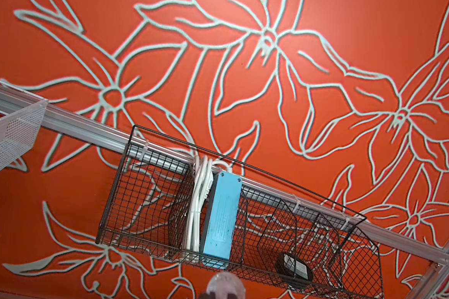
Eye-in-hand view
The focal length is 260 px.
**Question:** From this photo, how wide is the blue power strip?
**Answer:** 55 millimetres.

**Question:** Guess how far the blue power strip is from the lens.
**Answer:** 476 millimetres.

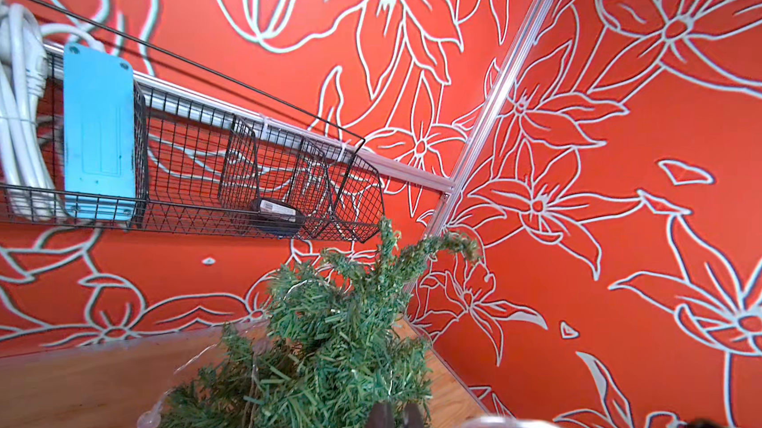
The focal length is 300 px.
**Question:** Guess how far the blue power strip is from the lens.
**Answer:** 296 millimetres.

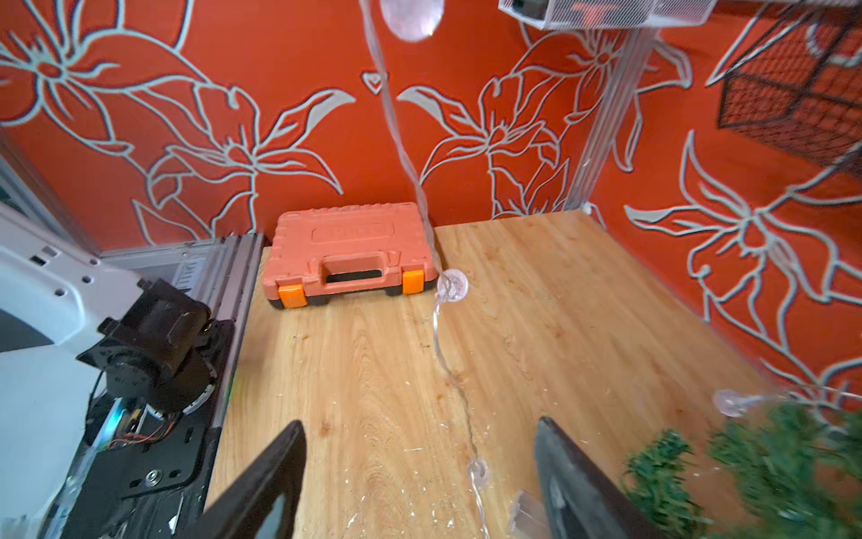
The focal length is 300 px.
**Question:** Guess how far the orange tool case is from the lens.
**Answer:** 498 millimetres.

